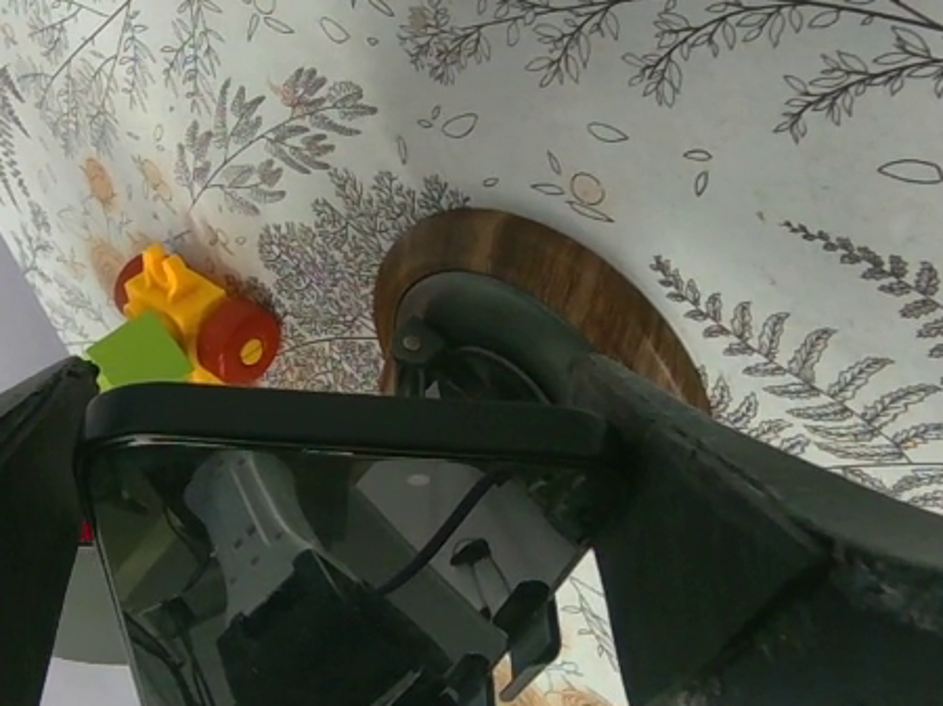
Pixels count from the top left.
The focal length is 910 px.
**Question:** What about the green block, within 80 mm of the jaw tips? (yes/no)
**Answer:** No

